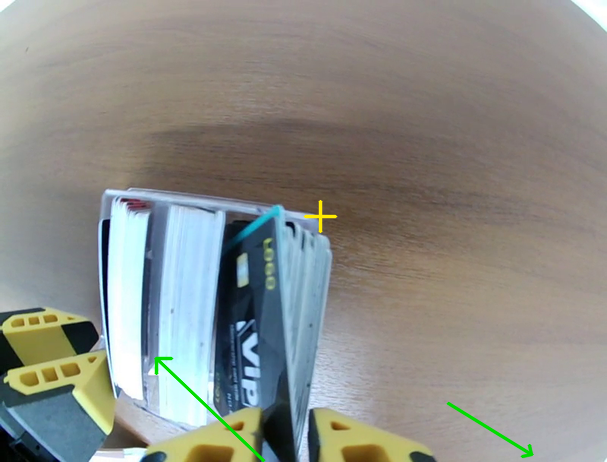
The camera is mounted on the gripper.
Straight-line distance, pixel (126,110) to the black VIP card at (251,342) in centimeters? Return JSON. {"value_cm": 16.5}
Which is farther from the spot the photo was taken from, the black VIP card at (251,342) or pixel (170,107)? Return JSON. {"value": "pixel (170,107)"}
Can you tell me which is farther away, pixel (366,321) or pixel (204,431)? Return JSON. {"value": "pixel (366,321)"}
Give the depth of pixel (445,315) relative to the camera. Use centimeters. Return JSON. {"value_cm": 16.6}
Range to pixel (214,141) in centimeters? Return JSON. {"value_cm": 16.4}
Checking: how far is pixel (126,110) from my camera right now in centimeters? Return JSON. {"value_cm": 16.4}
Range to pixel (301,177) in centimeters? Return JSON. {"value_cm": 16.3}
